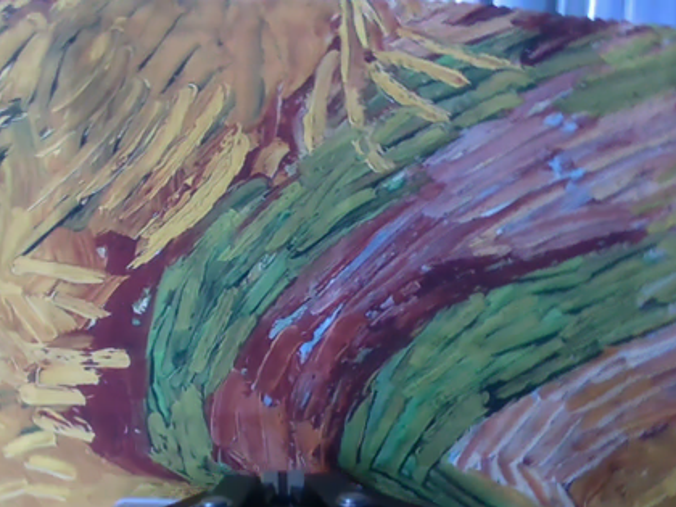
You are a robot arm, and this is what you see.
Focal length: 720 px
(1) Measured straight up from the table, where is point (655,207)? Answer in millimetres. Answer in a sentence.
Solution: It's 0 millimeters up.
